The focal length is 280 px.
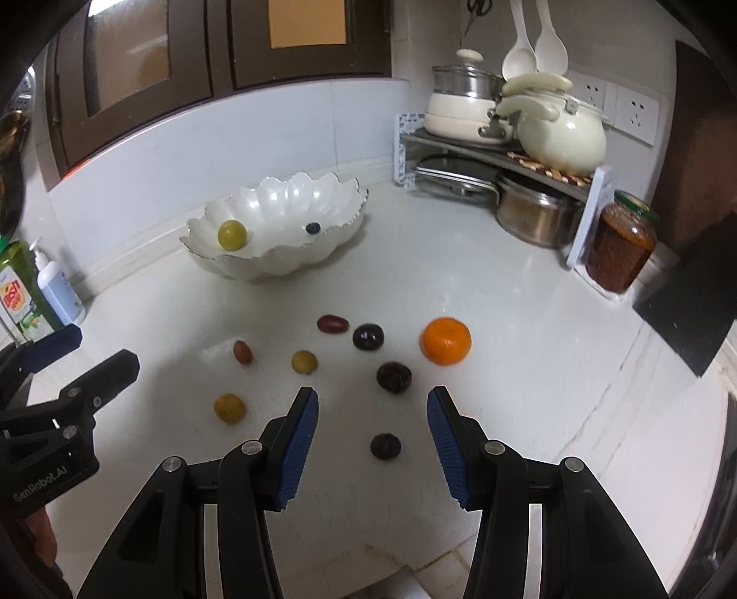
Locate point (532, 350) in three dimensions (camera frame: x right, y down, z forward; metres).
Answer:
(0.165, 0.035, 0.261)

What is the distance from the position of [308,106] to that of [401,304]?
0.42 meters

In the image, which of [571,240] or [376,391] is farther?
[571,240]

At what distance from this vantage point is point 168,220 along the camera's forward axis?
0.41 m

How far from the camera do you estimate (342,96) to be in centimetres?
42.6

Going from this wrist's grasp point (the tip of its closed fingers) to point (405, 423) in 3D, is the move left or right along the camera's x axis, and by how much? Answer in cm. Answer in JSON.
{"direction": "right", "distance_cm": 2.5}

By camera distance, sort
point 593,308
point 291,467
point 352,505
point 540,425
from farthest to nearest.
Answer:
point 593,308 → point 540,425 → point 352,505 → point 291,467

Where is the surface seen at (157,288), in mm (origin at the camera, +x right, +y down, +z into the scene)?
(-343, -45, 358)

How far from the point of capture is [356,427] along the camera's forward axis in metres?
0.21

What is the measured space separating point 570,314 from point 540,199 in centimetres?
17.6

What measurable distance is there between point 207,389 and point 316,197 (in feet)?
1.18

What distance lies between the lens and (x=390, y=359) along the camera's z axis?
262 millimetres

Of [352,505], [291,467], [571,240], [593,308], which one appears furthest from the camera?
[571,240]

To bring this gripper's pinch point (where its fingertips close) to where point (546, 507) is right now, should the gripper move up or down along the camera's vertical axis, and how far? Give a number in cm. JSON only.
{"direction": "down", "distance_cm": 2.0}

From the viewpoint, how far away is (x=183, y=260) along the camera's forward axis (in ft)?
1.34

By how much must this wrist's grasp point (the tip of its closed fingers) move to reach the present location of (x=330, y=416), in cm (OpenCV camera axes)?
(-3.6, 4.6, 9.3)

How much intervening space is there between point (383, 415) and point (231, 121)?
50.6cm

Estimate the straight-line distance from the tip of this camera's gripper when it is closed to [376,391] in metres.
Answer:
0.11

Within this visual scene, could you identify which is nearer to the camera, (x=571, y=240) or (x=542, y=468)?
(x=542, y=468)

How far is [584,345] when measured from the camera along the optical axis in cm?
26.0

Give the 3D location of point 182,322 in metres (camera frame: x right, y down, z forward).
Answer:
(-0.242, 0.007, 0.304)

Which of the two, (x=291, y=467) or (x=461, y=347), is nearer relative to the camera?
(x=291, y=467)

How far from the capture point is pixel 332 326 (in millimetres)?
279

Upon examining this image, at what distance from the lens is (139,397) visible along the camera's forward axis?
0.23 metres

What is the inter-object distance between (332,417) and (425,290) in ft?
0.60

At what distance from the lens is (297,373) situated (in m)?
0.25

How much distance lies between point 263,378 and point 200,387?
7.1cm
